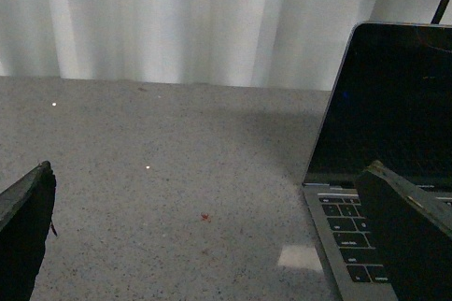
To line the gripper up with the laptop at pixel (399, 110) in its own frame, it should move 21.8 cm right and 12.8 cm down.
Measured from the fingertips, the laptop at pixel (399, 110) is 34.6 cm away.
